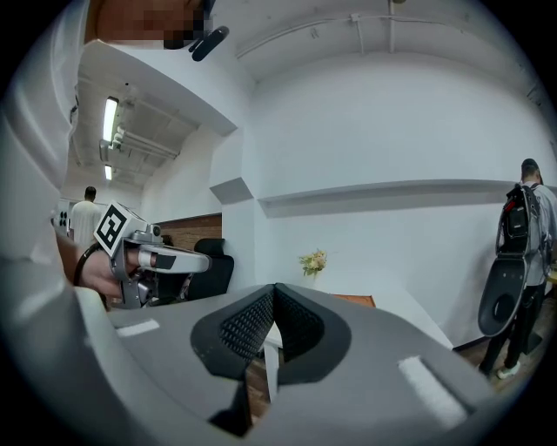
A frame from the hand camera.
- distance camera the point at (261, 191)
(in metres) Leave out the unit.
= 1.054
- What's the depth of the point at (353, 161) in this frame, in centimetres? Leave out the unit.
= 75.6
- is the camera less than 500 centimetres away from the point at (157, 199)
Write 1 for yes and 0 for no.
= 1
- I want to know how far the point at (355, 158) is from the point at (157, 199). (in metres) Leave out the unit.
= 3.943
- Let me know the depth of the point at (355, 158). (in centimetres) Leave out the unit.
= 75.1
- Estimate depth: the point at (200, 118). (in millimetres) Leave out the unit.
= 877
